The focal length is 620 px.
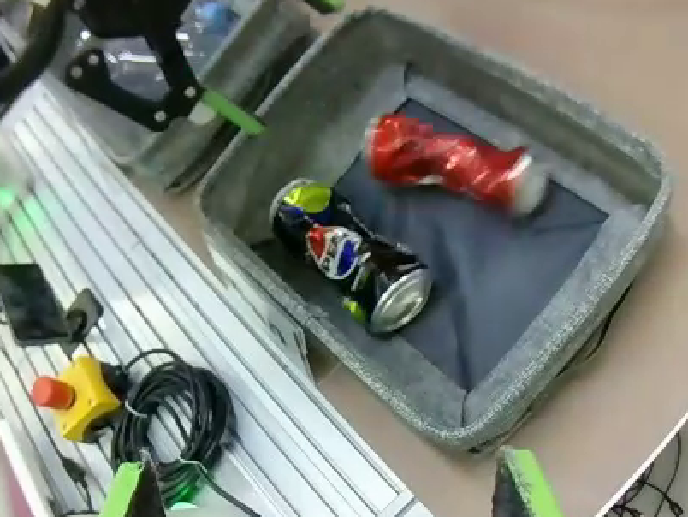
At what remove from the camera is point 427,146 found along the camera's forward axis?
1.476ft

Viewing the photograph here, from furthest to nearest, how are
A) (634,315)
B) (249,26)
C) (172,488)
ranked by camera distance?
(172,488) → (249,26) → (634,315)

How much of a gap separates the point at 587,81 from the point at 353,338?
0.930 feet

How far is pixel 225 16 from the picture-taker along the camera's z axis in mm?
636

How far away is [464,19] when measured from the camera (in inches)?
21.26

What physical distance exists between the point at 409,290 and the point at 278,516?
30.3cm

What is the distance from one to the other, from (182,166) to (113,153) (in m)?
0.065

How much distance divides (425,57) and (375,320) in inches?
8.56

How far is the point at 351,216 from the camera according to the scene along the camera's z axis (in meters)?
0.462

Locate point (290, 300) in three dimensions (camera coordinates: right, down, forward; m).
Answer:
(-0.036, 0.028, 0.415)

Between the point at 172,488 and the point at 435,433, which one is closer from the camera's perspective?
the point at 435,433

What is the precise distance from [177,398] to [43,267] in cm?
34.5

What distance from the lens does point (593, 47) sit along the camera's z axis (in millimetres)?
483

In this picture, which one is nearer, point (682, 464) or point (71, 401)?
point (71, 401)

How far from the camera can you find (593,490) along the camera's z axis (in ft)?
1.194

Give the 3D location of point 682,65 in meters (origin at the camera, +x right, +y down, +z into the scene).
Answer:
(0.279, -0.163, 0.447)

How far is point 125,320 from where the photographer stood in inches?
29.47

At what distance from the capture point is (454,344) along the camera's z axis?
0.430m

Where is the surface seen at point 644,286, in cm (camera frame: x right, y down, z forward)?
(21.0, 1.6, 40.0)

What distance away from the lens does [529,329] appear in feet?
1.352

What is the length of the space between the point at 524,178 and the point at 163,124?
0.785ft

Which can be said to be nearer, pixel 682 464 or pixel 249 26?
pixel 249 26

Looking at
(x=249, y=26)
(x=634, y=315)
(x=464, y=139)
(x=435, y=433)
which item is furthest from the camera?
(x=249, y=26)
